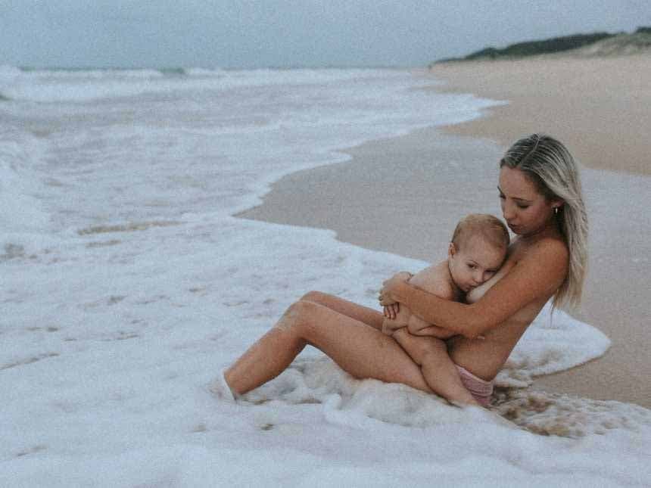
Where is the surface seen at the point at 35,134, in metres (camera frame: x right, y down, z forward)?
(-6.78, -2.57, 15.46)

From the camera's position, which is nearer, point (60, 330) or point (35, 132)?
point (60, 330)

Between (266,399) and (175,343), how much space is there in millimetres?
983

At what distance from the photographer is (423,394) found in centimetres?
294

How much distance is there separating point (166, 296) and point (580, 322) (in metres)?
2.75

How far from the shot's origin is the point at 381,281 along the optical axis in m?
4.88

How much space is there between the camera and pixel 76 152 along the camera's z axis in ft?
40.3

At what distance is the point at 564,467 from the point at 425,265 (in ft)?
8.68

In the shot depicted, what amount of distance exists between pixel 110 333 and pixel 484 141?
8.03 meters

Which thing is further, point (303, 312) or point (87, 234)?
point (87, 234)

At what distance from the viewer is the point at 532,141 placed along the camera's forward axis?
2.71m

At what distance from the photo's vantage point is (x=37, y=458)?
2.51 metres

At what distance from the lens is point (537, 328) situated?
404 centimetres

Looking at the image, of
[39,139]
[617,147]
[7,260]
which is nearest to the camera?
[7,260]

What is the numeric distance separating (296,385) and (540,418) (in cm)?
116

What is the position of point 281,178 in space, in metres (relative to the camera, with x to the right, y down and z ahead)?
(-0.58, -0.86, 8.66)

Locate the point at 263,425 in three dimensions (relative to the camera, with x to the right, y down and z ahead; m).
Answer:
(-0.26, 0.78, 2.82)

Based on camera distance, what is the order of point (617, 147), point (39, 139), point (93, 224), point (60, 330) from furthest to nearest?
point (39, 139)
point (617, 147)
point (93, 224)
point (60, 330)

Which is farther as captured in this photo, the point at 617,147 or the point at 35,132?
the point at 35,132

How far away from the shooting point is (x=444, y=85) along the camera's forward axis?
110ft

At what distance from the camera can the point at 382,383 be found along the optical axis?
3.01 metres

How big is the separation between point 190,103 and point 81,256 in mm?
20570

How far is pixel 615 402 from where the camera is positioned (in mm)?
3066
